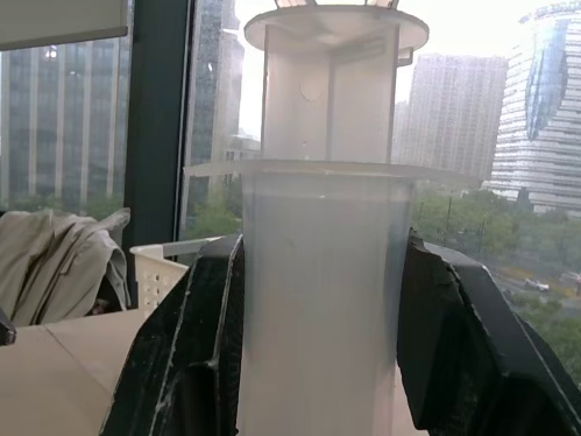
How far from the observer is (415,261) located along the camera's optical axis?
84 millimetres

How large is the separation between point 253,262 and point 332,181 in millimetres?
22

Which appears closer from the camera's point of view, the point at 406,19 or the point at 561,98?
the point at 406,19

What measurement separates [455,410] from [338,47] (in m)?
0.06

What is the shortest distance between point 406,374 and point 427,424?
0.01m

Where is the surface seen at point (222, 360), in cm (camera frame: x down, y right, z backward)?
(1.9, -0.9, -6.1)

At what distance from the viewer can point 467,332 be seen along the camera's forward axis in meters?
0.07

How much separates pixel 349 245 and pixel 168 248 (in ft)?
1.55

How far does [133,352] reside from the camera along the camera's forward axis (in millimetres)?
61

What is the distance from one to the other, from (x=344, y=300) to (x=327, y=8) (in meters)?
0.05

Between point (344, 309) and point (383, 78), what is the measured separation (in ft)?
0.14

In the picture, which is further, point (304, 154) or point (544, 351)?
point (304, 154)

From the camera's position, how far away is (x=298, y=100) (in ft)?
0.28

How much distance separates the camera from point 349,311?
0.08 metres

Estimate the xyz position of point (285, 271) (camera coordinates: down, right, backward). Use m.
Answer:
(0.010, -0.001, -0.084)

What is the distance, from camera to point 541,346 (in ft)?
0.20

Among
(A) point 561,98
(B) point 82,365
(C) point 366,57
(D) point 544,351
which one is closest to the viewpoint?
(D) point 544,351

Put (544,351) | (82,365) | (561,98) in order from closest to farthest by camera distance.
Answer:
(544,351) → (82,365) → (561,98)

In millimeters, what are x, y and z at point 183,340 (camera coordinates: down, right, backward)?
(17, -14, -61)

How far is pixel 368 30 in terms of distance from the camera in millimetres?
82

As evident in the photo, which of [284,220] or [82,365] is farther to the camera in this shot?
[82,365]

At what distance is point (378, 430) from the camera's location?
96mm

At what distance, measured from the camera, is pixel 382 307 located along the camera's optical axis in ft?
0.28
